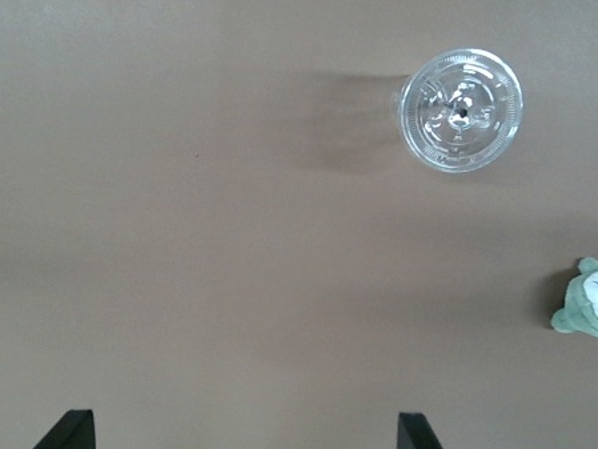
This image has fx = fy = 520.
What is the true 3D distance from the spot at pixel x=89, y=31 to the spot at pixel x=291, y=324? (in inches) About 15.5 in.
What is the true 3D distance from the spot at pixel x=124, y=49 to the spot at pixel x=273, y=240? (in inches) About 10.2 in.
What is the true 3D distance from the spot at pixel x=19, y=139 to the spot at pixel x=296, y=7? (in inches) About 13.0 in.
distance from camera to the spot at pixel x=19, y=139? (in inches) About 21.9 in.
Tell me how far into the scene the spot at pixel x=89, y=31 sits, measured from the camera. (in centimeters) About 52.9 cm.
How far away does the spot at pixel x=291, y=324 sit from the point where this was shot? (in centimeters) About 62.7 cm.
